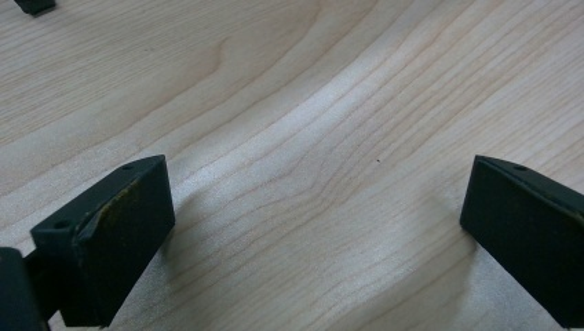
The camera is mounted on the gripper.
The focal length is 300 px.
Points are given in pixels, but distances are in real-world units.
The distance from the point at (382, 246) to the point at (263, 131) is 0.065 meters.
In this image, the point at (263, 131) is behind the point at (539, 280) by roughly 0.057 meters.
The estimated depth of the point at (382, 246) from the camera is 0.108 meters.
